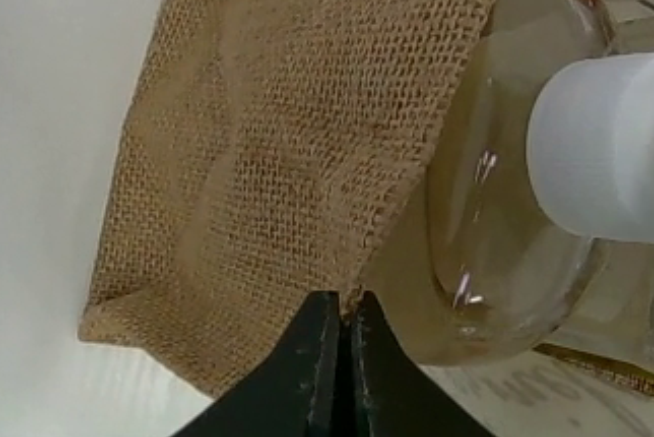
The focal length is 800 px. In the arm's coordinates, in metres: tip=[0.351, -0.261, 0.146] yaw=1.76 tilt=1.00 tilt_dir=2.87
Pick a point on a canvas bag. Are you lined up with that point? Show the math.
Canvas bag: pixel (307, 110)
Going straight down, the gripper lands at: (238, 291)
Error right in the image ≈ 0.002 m
Error up in the image ≈ 0.039 m
Image right, in the arm's axes = (cos(yaw), sin(yaw)) = (cos(1.76), sin(1.76)) = (-0.188, 0.982)
Image up, in the arm's axes = (-sin(yaw), cos(yaw)) = (-0.982, -0.188)
Move = error right × image right + error up × image up = 0.002 × (-0.188, 0.982) + 0.039 × (-0.982, -0.188) = (-0.039, -0.005) m
Goal = tip + move = (0.351, -0.261) + (-0.039, -0.005) = (0.312, -0.266) m
Distance to move = √((-0.039)² + (-0.005)²) = 0.039 m
Lined up (within 0.02 m)? 0.039 ≥ 0.02, so no
